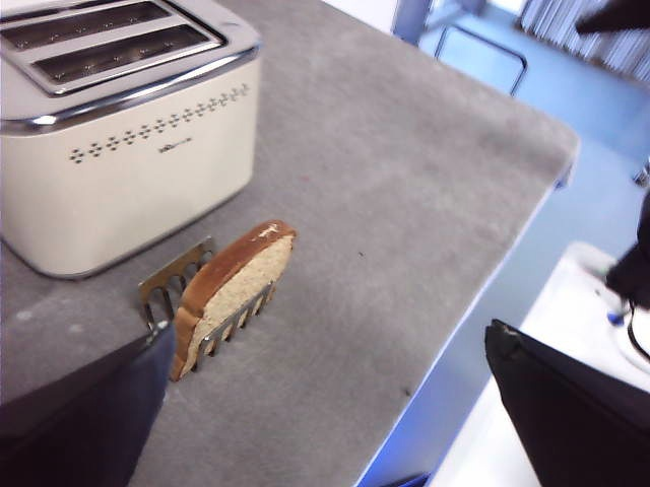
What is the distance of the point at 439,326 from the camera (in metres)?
0.470

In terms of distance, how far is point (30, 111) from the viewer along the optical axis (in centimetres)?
29.7

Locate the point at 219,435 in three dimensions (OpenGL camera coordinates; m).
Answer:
(-0.014, -0.024, -0.057)

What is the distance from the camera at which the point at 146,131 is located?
359mm

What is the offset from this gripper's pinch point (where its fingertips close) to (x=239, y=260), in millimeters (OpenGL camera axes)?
(-61, 16, -169)

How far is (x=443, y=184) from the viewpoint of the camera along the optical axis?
0.628 m

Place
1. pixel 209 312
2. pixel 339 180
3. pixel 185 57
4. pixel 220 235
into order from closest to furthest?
pixel 209 312
pixel 185 57
pixel 220 235
pixel 339 180

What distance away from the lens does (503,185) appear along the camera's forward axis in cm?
65.3

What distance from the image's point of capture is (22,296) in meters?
0.406

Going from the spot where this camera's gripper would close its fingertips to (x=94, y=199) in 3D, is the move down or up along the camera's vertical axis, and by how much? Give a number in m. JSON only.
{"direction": "up", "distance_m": 0.062}

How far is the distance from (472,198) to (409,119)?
18.2cm

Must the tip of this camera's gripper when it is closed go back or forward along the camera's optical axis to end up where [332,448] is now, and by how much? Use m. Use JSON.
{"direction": "forward", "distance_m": 0.239}

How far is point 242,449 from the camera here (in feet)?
0.218

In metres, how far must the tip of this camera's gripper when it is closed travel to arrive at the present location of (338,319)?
0.323

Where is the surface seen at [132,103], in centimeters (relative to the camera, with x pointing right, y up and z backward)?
(-14.5, 10.2, -33.6)

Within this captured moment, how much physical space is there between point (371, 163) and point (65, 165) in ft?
1.281

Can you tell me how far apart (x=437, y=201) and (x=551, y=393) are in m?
0.533

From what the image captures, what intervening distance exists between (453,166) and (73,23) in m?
0.482

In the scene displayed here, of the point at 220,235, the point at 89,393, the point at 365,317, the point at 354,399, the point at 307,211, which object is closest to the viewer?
the point at 89,393

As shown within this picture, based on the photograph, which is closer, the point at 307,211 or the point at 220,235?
the point at 220,235

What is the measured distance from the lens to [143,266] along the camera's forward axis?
0.451 meters

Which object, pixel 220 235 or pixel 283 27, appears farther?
pixel 283 27

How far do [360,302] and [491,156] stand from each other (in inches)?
14.28

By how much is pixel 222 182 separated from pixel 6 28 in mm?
214

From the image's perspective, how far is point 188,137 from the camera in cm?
39.7

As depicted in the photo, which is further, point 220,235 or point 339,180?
point 339,180

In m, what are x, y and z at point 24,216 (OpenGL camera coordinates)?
(-0.231, 0.021, -0.348)
